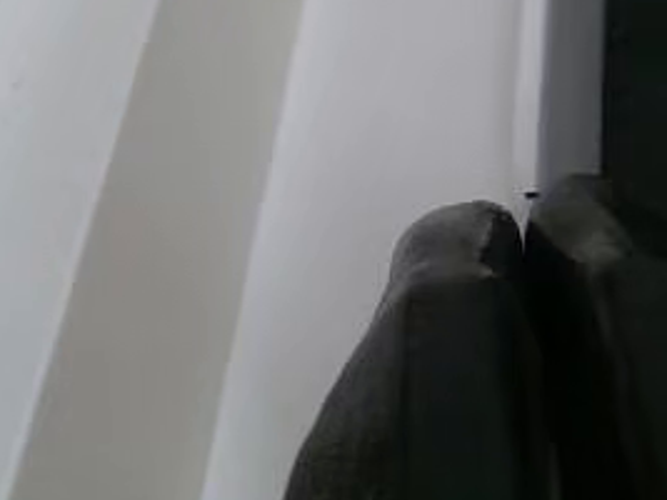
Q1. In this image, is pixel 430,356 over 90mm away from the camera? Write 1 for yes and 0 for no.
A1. 0

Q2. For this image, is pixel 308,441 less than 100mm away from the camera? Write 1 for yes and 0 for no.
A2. 1

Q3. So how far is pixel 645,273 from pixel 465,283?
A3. It comes to 13mm.

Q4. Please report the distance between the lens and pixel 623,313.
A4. Depth: 67mm.

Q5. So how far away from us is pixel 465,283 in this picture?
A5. 74mm from the camera.

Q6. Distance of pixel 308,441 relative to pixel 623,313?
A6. Roughly 23mm in a straight line.

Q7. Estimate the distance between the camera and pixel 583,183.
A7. Close to 94mm.

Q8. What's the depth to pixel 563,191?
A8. I'd say 92mm.

